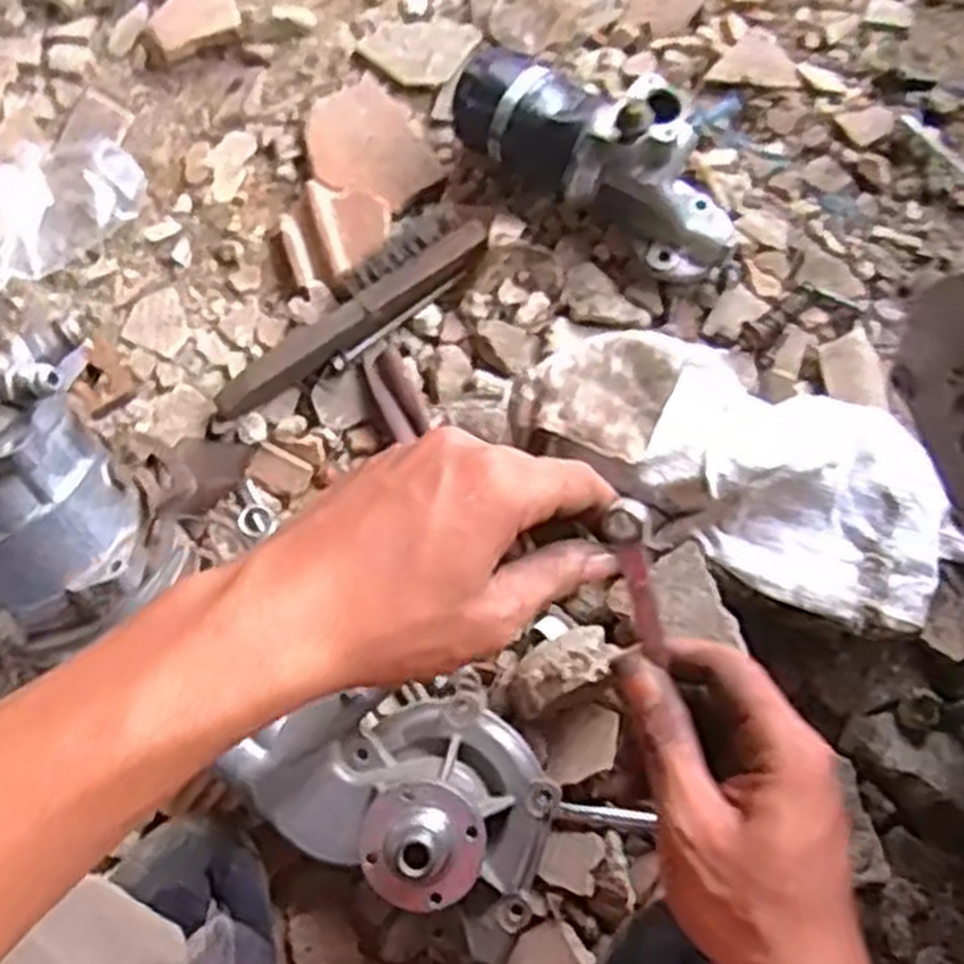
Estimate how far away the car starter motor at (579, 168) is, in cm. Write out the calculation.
Edge pixels: (456, 134), (727, 215)
Physical size ~ 21.1 cm
Size in pixels = sqrt((727 - 456)**2 + (215 - 134)**2) = 283 px
Focal length ~ 980 px
Distance from the camera = focal length * physical size / size in pixels = 980 * 21.1 / 283 = 73.1 cm
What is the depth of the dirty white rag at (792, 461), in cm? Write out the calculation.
Edge pixels: (515, 387), (941, 549)
Physical size ~ 31.7 cm
Size in pixels = sqrt((941 - 515)**2 + (549 - 387)**2) = 456 px
Distance from the camera = focal length * physical size / size in pixels = 980 * 31.7 / 456 = 68.1 cm
